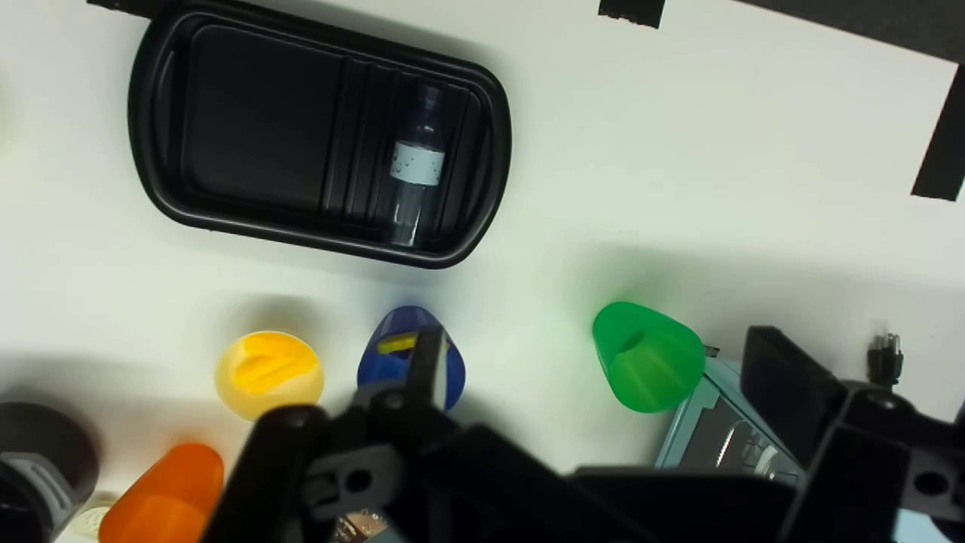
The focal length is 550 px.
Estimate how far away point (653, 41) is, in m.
0.420
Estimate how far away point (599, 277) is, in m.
0.478
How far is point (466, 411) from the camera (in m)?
0.506
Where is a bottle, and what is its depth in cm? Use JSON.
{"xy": [416, 164], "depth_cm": 38.9}
